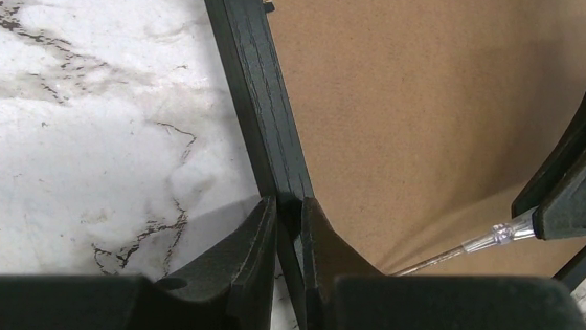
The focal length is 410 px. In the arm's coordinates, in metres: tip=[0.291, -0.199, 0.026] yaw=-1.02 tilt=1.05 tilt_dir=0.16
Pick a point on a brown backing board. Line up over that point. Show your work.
Brown backing board: at (433, 23)
Spot straight below the gripper: (289, 206)
Gap right in the picture ≈ 0.081 m
Gap up in the picture ≈ 0.085 m
Picture right, in the arm's axes = (cos(yaw), sin(yaw)) = (cos(-1.02), sin(-1.02)) = (0.523, -0.852)
Picture up, in the arm's axes = (-sin(yaw), cos(yaw)) = (0.852, 0.523)
Move = gap right · picture right + gap up · picture up = 0.081 · (0.523, -0.852) + 0.085 · (0.852, 0.523) = (0.115, -0.025) m
Target = tip + move = (0.291, -0.199) + (0.115, -0.025) = (0.406, -0.224) m
Distance to move = √(0.115² + (-0.025)²) = 0.118 m
Lined up before moving (within 0.02 m)? 0.118 ≥ 0.02, so no
